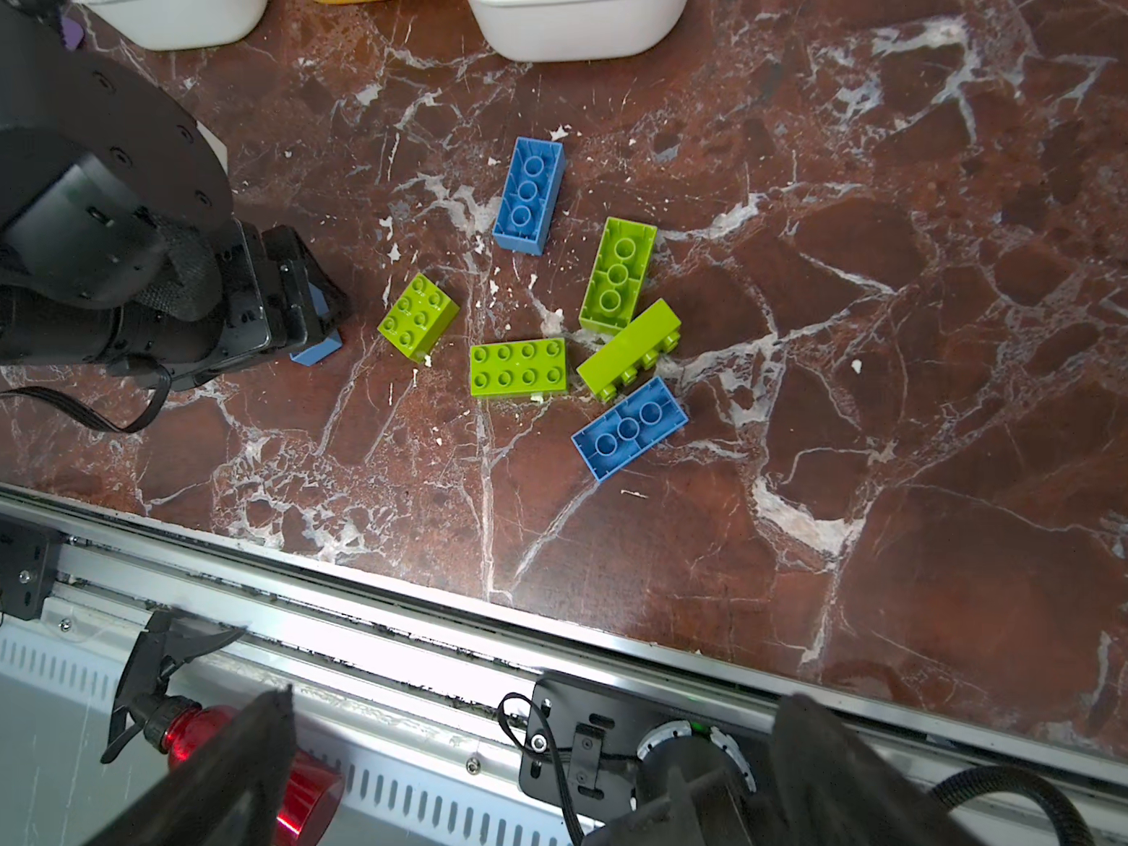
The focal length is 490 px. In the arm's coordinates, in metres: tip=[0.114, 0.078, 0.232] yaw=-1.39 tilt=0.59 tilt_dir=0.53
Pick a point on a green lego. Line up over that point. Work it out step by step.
Green lego: at (647, 338)
Going straight down, the gripper lands at: (599, 551)
Offset right in the image ≈ 0.032 m
Offset up in the image ≈ 0.121 m
Image right, in the arm's axes = (cos(yaw), sin(yaw)) = (cos(-1.39), sin(-1.39)) = (0.180, -0.984)
Image up, in the arm's axes = (-sin(yaw), cos(yaw)) = (0.984, 0.180)
Move = offset right * image right + offset up * image up = 0.032 * (0.180, -0.984) + 0.121 * (0.984, 0.180) = (0.125, -0.010) m
New position = tip + move = (0.114, 0.078) + (0.125, -0.010) = (0.239, 0.068) m
Length of the move = sqrt(0.125^2 + (-0.010)^2) = 0.125 m
Lined up already (within 0.02 m)? 0.125 >= 0.02, so no
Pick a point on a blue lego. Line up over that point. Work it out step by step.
Blue lego: at (647, 417)
Going straight down, the gripper lands at: (599, 551)
Offset right in the image ≈ 0.032 m
Offset up in the image ≈ 0.079 m
Image right, in the arm's axes = (cos(yaw), sin(yaw)) = (cos(-1.39), sin(-1.39)) = (0.180, -0.984)
Image up, in the arm's axes = (-sin(yaw), cos(yaw)) = (0.984, 0.180)
Move = offset right * image right + offset up * image up = 0.032 * (0.180, -0.984) + 0.079 * (0.984, 0.180) = (0.083, -0.017) m
New position = tip + move = (0.114, 0.078) + (0.083, -0.017) = (0.197, 0.061) m
Length of the move = sqrt(0.083^2 + (-0.017)^2) = 0.085 m
Lined up already (within 0.02 m)? 0.085 >= 0.02, so no
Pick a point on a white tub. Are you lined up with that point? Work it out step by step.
White tub: at (537, 31)
Going straight down, the gripper lands at: (599, 551)
Offset right in the image ≈ -0.032 m
Offset up in the image ≈ 0.312 m
Image right, in the arm's axes = (cos(yaw), sin(yaw)) = (cos(-1.39), sin(-1.39)) = (0.180, -0.984)
Image up, in the arm's axes = (-sin(yaw), cos(yaw)) = (0.984, 0.180)
Move = offset right * image right + offset up * image up = -0.032 * (0.180, -0.984) + 0.312 * (0.984, 0.180) = (0.301, 0.088) m
New position = tip + move = (0.114, 0.078) + (0.301, 0.088) = (0.415, 0.166) m
Length of the move = sqrt(0.301^2 + 0.088^2) = 0.314 m
Lined up (within 0.02 m)? 0.314 >= 0.02, so no
